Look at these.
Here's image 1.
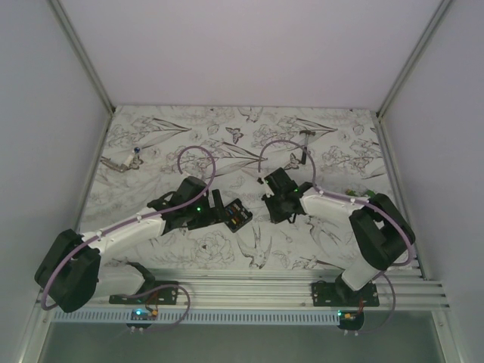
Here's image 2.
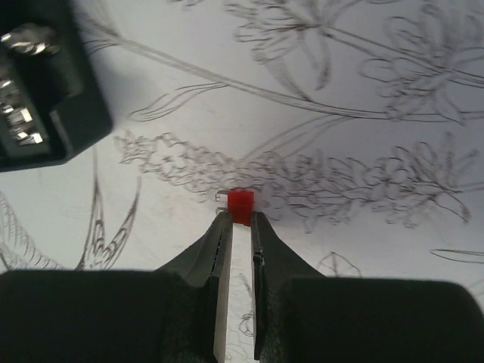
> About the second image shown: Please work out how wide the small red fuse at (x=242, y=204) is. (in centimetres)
approx. 1.3 centimetres
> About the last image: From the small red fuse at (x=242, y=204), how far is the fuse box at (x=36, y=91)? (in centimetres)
approx. 9.5 centimetres
